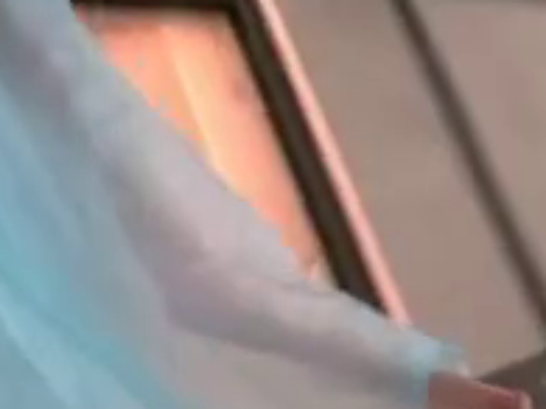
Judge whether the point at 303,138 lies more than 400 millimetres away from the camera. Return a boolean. True
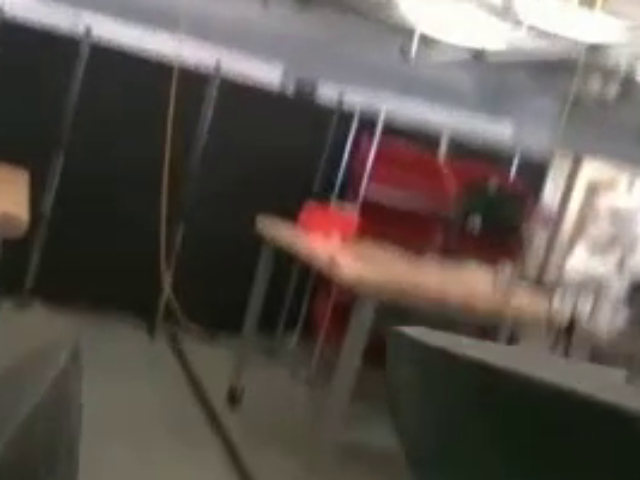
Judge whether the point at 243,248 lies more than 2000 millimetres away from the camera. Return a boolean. True
